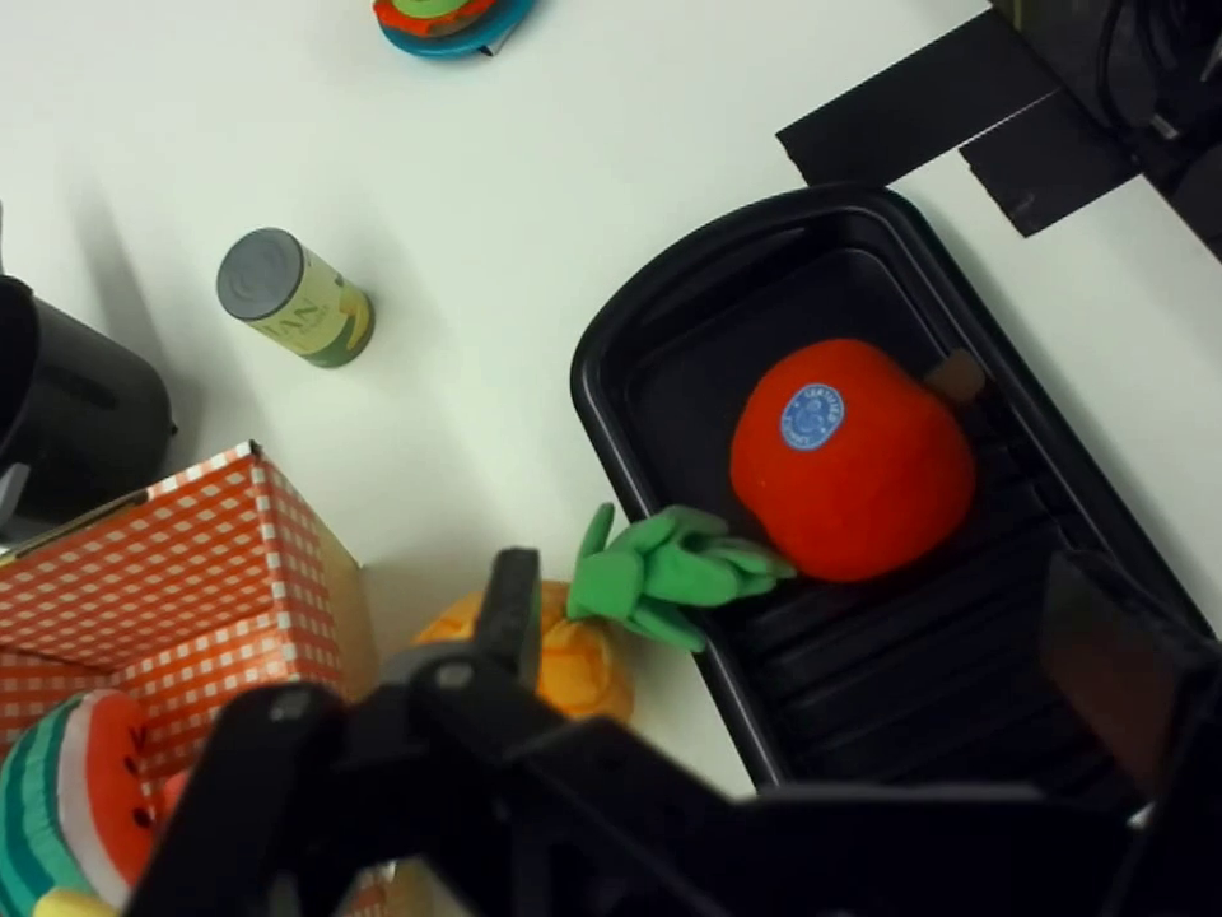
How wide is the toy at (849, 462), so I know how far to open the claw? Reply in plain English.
About 7.9 cm, judging by the image.
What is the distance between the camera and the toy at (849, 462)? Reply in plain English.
The depth is 29.6 cm.
